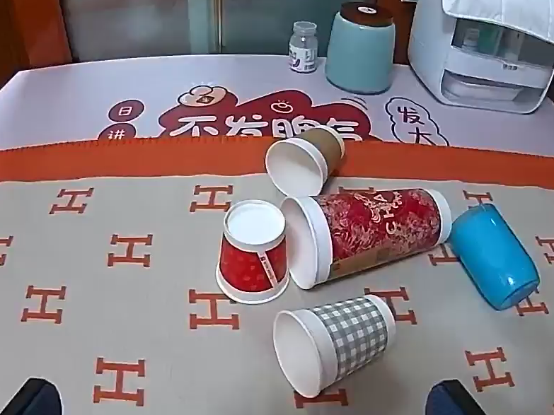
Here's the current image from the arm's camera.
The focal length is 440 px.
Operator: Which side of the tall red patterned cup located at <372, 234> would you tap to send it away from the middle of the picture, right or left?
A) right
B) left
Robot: B)
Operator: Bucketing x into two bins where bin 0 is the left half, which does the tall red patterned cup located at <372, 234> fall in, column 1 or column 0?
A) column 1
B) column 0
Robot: A)
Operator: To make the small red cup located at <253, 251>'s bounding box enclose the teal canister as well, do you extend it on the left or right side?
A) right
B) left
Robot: A)
